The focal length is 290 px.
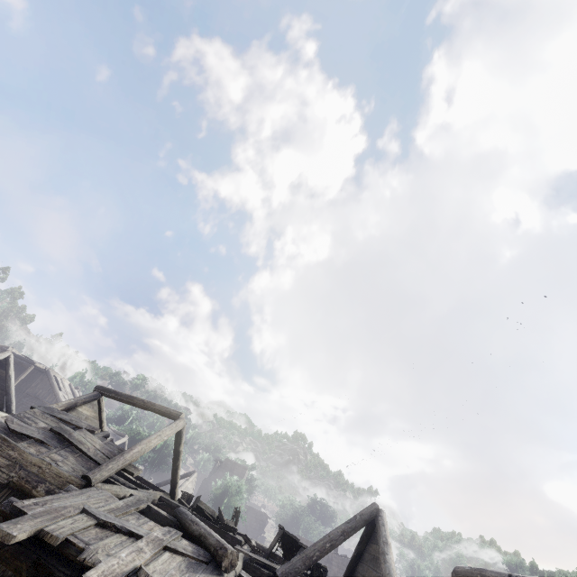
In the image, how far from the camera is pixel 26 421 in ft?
34.2

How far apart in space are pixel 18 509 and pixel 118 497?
460 cm

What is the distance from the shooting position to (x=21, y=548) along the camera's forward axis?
582 cm

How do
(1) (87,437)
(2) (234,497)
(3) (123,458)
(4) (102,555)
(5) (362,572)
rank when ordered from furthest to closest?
(2) (234,497) > (5) (362,572) > (1) (87,437) > (3) (123,458) > (4) (102,555)

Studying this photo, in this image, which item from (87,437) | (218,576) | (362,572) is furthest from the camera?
(362,572)

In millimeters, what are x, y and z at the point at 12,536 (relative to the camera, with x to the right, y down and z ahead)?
(-5006, 4500, 5227)

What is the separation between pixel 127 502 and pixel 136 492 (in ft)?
11.7

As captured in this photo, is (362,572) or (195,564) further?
(362,572)

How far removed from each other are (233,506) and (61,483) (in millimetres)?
36960

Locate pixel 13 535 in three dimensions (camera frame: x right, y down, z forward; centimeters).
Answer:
(-498, 449, 523)

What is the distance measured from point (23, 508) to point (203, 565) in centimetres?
416

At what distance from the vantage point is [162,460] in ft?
137

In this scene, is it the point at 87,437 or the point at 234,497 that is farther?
the point at 234,497

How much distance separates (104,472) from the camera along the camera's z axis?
893 centimetres

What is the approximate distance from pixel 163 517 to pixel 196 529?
2.04 meters

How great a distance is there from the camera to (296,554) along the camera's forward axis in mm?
11625

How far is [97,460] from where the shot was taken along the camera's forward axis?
31.6 feet

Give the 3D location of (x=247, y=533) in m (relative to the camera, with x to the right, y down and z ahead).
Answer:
(-6.19, 36.96, 43.56)

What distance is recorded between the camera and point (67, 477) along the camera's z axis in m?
8.50

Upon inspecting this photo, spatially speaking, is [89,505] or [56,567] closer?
[56,567]

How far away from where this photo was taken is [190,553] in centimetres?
708

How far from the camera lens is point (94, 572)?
509cm

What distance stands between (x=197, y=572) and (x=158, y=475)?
49.7 metres
